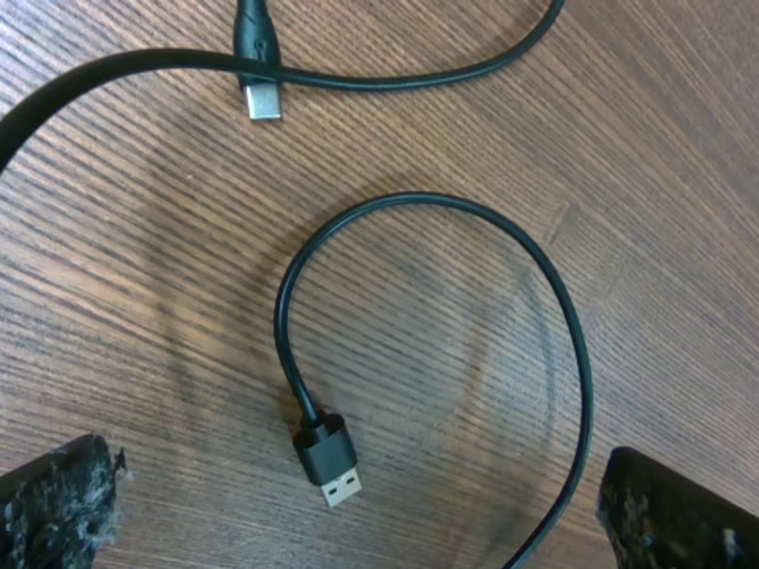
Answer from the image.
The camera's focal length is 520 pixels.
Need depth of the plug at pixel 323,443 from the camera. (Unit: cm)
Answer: Roughly 14.1 centimeters.
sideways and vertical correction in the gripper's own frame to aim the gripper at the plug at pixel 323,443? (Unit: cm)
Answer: Left: 1.1 centimeters, then down: 2.9 centimeters.
